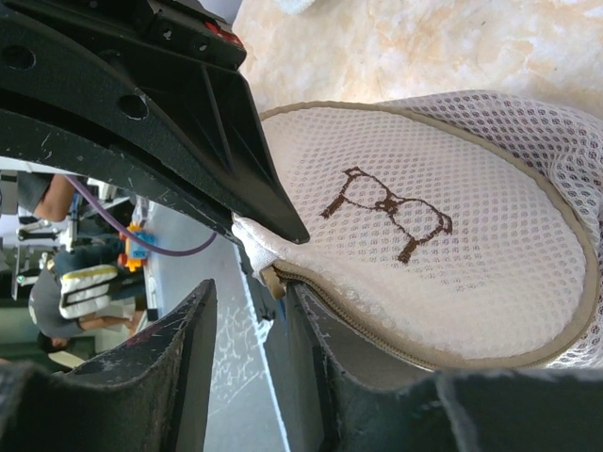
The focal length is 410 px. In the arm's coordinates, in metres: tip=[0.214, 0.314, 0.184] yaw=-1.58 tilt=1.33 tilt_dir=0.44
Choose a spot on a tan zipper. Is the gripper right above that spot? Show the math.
Tan zipper: pixel (275, 275)
Where the gripper would land: (511, 293)
Offset right in the picture ≈ 0.012 m (measured in the arm's xy plane; from this camera angle, the point appears left of the landing spot)
Offset up in the picture ≈ 0.003 m
Picture right, in the arm's axes = (cos(yaw), sin(yaw)) = (cos(-1.58), sin(-1.58)) = (-0.009, -1.000)
Picture up, in the arm's axes = (-sin(yaw), cos(yaw)) = (1.000, -0.009)
Move = offset right · picture right + offset up · picture up = 0.012 · (-0.009, -1.000) + 0.003 · (1.000, -0.009) = (0.003, -0.012) m
New position = tip + move = (0.214, 0.314) + (0.003, -0.012) = (0.217, 0.302) m
Distance to move = √(0.003² + (-0.012)²) = 0.012 m
Lined up (within 0.02 m)? 0.012 < 0.02, so yes
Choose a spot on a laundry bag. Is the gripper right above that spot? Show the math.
Laundry bag: pixel (475, 197)
Where the gripper would land: (511, 293)
Offset right in the picture ≈ 0.026 m (measured in the arm's xy plane; from this camera angle, the point appears left of the landing spot)
Offset up in the picture ≈ 0.041 m
Picture right, in the arm's axes = (cos(yaw), sin(yaw)) = (cos(-1.58), sin(-1.58)) = (-0.009, -1.000)
Picture up, in the arm's axes = (-sin(yaw), cos(yaw)) = (1.000, -0.009)
Move = offset right · picture right + offset up · picture up = 0.026 · (-0.009, -1.000) + 0.041 · (1.000, -0.009) = (0.041, -0.026) m
New position = tip + move = (0.214, 0.314) + (0.041, -0.026) = (0.255, 0.288) m
Distance to move = √(0.041² + (-0.026)²) = 0.049 m
Lined up (within 0.02 m)? 0.049 ≥ 0.02, so no
